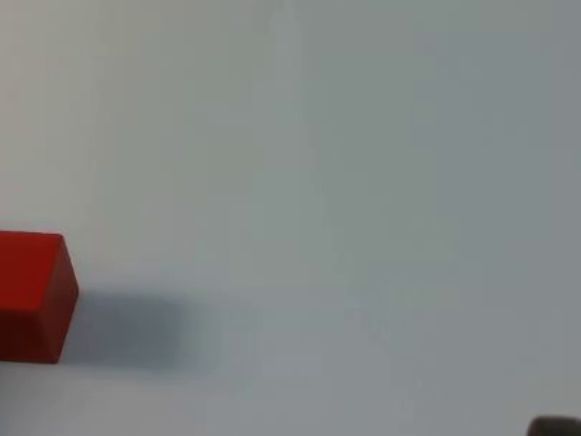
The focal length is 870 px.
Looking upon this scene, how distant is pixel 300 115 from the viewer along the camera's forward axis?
1.917ft

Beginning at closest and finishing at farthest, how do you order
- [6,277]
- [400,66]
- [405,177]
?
[6,277], [405,177], [400,66]

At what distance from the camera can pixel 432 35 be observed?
64.4 centimetres

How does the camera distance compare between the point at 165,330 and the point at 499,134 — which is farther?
the point at 499,134

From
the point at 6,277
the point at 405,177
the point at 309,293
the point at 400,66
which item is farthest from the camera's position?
the point at 400,66

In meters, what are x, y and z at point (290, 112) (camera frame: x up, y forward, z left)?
(0.071, 0.586, 0.000)

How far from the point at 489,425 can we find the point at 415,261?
107mm

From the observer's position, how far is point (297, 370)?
0.449 meters

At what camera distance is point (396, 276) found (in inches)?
19.38

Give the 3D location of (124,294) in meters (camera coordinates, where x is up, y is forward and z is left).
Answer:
(-0.043, 0.482, 0.093)

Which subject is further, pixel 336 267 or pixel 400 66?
pixel 400 66

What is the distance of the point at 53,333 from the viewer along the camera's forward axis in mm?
441

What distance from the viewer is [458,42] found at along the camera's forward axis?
25.15 inches

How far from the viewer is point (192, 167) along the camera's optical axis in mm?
551

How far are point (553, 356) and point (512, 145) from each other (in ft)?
0.524

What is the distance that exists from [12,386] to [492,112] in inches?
13.72

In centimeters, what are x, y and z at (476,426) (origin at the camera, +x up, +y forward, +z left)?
(-10.2, 42.8, -9.0)

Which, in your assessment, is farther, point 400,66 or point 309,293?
point 400,66

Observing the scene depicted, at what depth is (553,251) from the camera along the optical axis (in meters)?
0.505

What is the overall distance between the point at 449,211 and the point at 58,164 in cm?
24.5

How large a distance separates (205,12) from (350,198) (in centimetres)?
21.9

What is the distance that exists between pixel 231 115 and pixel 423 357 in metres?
0.220

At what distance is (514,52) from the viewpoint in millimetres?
630
